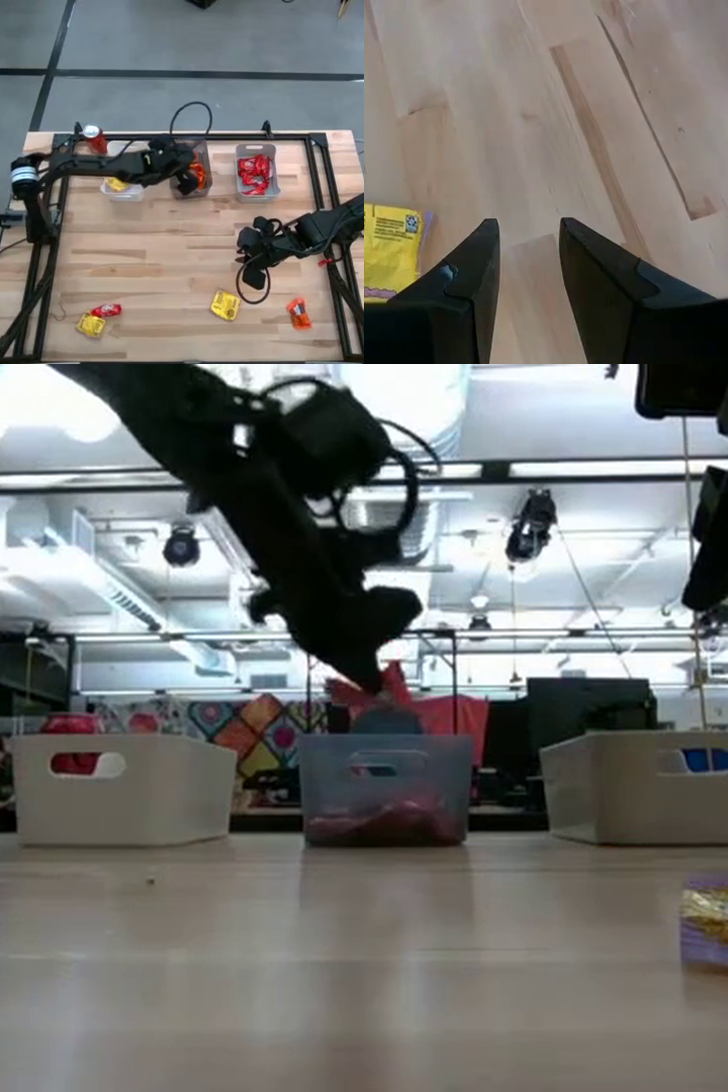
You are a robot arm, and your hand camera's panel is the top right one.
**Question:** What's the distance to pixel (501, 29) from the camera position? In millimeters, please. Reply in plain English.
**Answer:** Measured from the camera, pixel (501, 29) is 264 millimeters away.

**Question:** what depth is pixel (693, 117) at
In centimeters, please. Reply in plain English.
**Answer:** The distance from the camera to pixel (693, 117) is 24.2 centimeters.

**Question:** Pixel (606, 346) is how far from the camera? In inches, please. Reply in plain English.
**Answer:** Pixel (606, 346) is at a depth of 2.9 inches.

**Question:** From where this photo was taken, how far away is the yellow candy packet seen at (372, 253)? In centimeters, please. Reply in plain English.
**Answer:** The depth of the yellow candy packet seen at (372, 253) is 22.1 centimeters.

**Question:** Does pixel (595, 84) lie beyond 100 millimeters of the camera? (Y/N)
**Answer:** Y

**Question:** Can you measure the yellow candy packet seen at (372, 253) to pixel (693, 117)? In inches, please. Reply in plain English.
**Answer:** The 3D distance between the yellow candy packet seen at (372, 253) and pixel (693, 117) comes to 9.6 inches.

